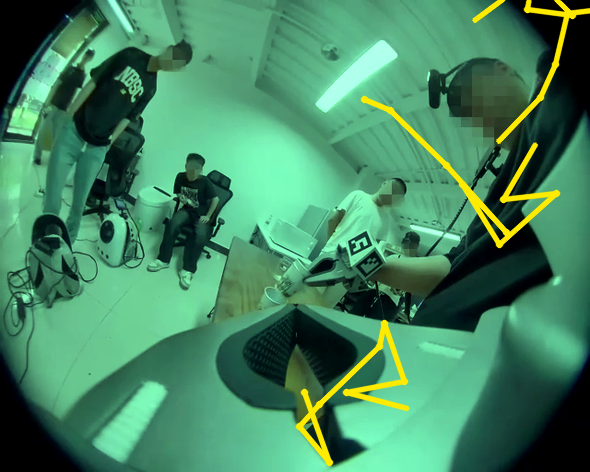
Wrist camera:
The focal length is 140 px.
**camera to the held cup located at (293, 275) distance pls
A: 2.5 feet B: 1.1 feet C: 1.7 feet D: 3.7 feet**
B

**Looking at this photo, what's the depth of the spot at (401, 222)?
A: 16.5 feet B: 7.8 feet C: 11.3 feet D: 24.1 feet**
C

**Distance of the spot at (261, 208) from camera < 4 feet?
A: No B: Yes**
A

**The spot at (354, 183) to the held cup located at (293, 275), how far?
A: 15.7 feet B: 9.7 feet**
B

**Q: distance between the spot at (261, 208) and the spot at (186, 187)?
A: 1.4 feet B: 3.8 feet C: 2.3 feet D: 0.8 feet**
B

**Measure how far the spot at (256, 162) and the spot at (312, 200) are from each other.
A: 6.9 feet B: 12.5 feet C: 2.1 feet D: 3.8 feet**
D

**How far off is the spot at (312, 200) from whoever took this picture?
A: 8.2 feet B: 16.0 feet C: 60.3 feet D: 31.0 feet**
A

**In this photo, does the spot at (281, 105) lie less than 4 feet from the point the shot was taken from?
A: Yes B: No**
B

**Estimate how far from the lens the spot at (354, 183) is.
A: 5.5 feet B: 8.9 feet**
B

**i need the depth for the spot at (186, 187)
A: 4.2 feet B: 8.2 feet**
A

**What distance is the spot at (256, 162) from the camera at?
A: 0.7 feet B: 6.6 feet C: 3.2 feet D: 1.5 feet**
B

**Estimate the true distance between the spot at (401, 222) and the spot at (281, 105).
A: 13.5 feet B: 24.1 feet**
A

